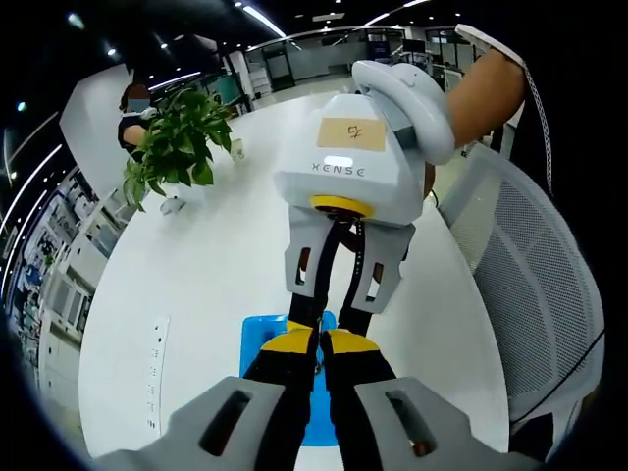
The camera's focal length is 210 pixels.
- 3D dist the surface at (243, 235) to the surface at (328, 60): 6116 mm
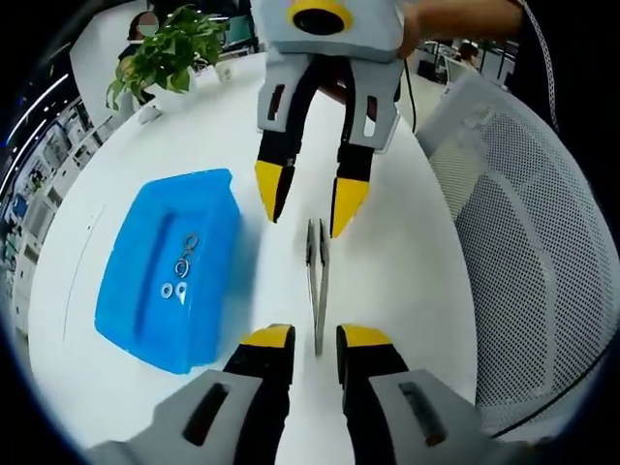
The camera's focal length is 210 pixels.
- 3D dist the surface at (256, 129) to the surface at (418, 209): 276 mm
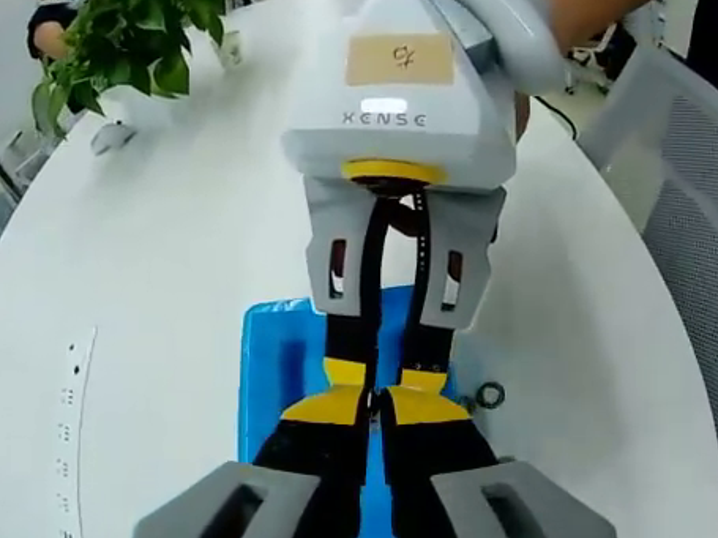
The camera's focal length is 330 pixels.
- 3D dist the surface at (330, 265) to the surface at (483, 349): 136 mm
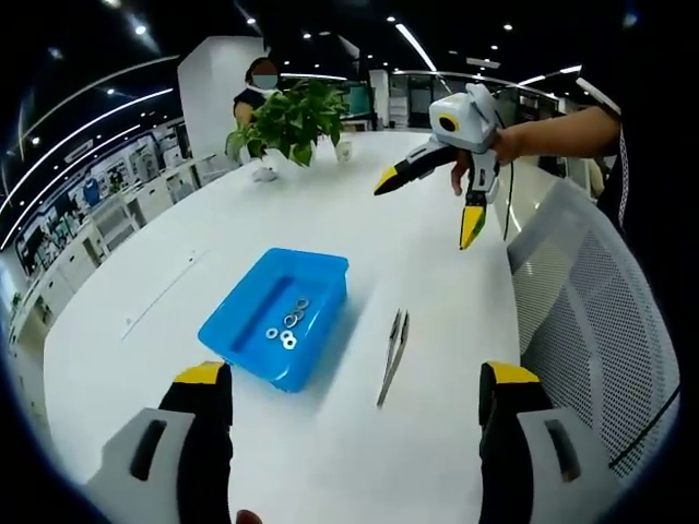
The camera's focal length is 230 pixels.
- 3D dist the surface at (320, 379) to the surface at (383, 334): 87 mm
